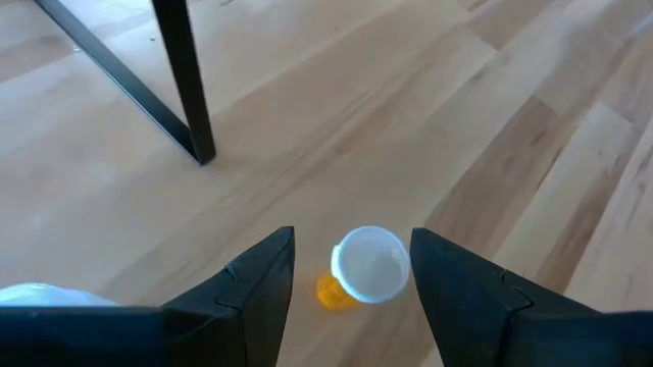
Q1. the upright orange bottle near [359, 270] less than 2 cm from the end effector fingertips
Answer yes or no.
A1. Yes

